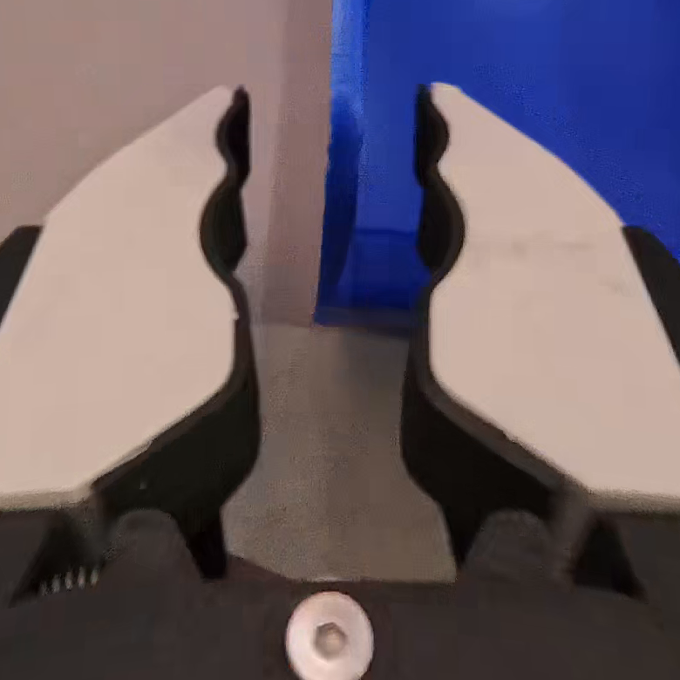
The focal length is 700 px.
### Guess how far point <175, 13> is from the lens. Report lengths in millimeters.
~192 millimeters.

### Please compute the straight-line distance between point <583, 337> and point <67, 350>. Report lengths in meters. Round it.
~0.05 meters.

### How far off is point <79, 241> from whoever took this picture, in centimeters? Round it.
~9 centimeters.

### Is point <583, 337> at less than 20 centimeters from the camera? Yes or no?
Yes.

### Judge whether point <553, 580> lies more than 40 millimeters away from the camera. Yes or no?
Yes.

